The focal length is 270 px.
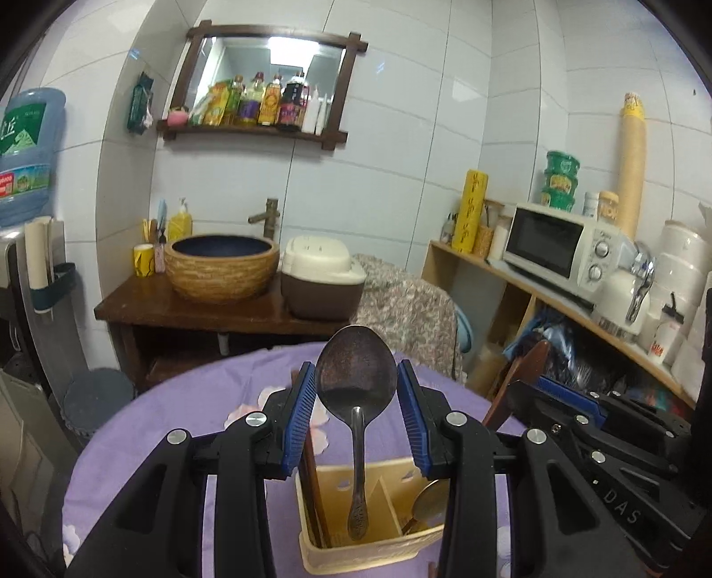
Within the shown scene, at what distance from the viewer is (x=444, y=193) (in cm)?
119.2

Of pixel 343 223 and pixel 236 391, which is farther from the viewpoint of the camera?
pixel 343 223

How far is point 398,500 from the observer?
0.218 m

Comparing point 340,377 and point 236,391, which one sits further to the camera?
point 236,391

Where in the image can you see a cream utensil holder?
[356,551]

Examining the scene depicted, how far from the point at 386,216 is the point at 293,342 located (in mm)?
705

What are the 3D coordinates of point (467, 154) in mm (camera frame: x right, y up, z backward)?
(549, 712, -1140)

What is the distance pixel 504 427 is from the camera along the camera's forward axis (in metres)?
0.423

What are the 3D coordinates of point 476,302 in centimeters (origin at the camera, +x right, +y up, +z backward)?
(56.0, -1.9, -120.0)

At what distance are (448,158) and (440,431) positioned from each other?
1331mm

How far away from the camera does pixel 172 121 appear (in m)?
0.660

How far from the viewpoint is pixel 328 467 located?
18.0cm

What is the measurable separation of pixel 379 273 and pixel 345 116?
0.672m

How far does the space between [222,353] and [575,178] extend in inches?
57.88

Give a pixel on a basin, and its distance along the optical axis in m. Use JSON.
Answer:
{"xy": [223, 270], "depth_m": 0.643}

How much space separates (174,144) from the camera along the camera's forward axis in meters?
0.773

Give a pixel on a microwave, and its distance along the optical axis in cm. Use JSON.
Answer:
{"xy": [565, 253], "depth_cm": 66.7}

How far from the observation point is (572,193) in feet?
2.339

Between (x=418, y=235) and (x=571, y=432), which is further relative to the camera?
(x=418, y=235)

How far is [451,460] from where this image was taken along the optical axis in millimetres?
63

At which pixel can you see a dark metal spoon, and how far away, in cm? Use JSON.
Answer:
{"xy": [356, 378], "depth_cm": 11.1}
